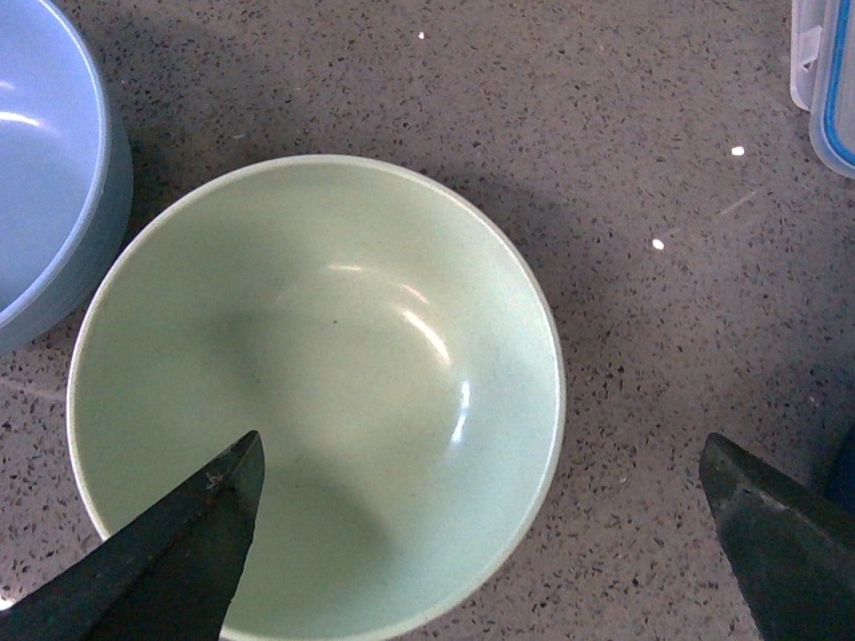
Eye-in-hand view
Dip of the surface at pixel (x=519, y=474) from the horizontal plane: 75 deg
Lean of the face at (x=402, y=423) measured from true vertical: 86 deg
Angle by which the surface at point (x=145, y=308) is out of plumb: 20 deg
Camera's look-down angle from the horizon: 79 deg
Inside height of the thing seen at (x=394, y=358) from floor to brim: 6 cm
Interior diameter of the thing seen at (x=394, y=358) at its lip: 12 cm
